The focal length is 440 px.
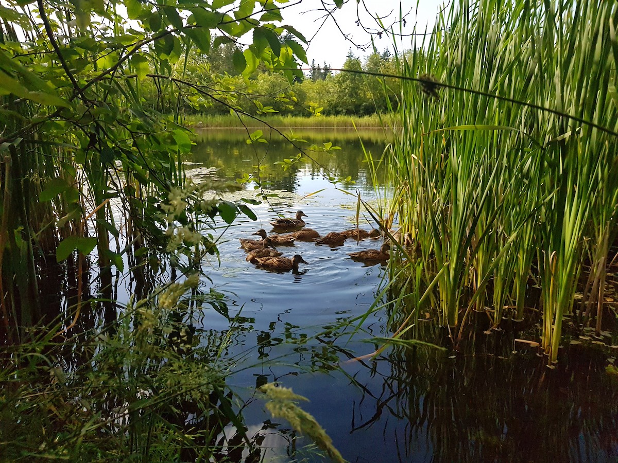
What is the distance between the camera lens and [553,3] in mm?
2064

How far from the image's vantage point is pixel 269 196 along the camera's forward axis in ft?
9.13

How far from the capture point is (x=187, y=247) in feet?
6.22

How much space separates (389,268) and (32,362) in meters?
2.24

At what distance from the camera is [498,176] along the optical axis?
233 centimetres

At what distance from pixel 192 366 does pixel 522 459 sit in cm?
135

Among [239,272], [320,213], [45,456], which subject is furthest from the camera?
[320,213]

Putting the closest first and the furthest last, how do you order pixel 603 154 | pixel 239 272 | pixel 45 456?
pixel 45 456 < pixel 603 154 < pixel 239 272

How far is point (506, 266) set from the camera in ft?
8.55

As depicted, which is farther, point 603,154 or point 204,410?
point 603,154

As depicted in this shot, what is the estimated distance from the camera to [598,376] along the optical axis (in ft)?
7.41

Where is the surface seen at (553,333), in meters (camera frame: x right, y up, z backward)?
(1.28, -0.53, -2.31)

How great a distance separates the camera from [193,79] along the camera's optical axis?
3.81 metres

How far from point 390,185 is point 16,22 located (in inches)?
135

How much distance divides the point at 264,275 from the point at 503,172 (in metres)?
2.39

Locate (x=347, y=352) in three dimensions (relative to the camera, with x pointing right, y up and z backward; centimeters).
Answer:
(22, -69, -252)

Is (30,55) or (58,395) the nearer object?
(58,395)

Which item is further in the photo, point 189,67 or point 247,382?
point 189,67

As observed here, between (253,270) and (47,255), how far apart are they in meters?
1.91

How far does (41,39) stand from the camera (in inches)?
85.4

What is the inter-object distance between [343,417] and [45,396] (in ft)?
4.00

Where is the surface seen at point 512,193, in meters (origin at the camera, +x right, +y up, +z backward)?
(1.10, 0.21, -2.40)

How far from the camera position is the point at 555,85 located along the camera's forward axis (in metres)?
1.97
